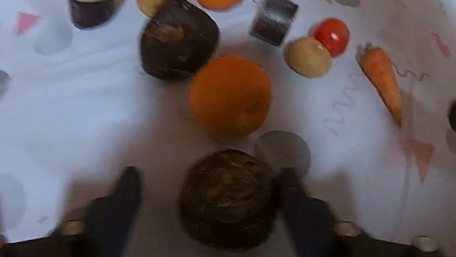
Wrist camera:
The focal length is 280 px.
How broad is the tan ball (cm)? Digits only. 3.0
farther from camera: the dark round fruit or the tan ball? tan ball
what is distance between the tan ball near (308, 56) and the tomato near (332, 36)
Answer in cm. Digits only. 3.0
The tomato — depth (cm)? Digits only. 17.6
